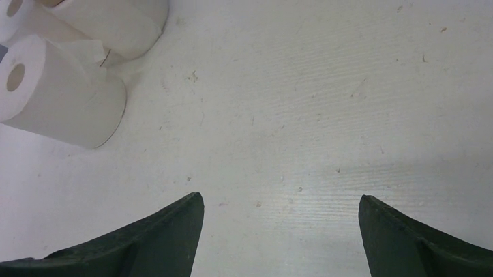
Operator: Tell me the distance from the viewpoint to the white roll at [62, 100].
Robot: ~33.3 cm
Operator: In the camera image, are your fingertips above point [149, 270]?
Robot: yes
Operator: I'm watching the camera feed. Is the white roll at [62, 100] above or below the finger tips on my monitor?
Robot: above
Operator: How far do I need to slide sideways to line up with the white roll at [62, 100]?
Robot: left: 25.1 cm
